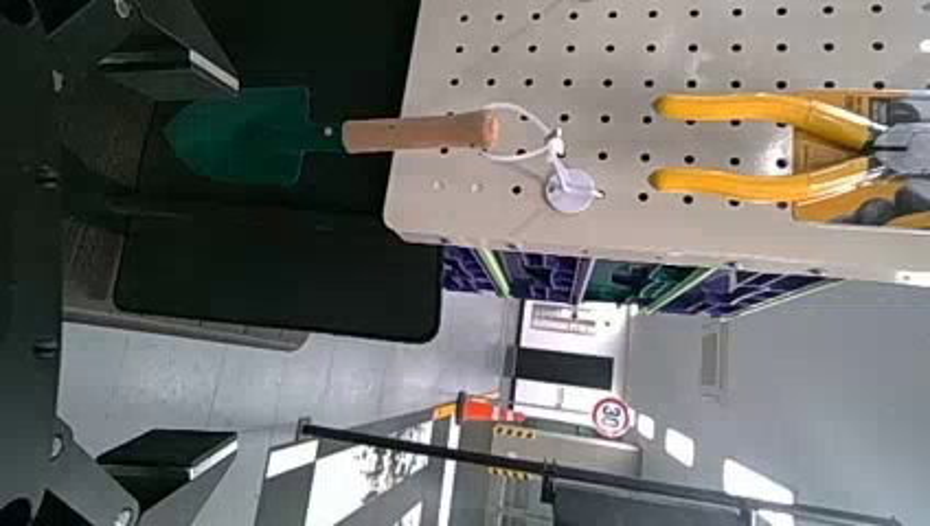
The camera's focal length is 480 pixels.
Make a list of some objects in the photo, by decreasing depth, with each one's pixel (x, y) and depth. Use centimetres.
1. speed limit sign: [610, 417], 467.0 cm
2. black mat: [347, 272], 39.7 cm
3. beige metal pegboard: [591, 69], 35.1 cm
4. green garden trowel: [255, 136], 28.7 cm
5. yellow handled pliers: [902, 150], 21.9 cm

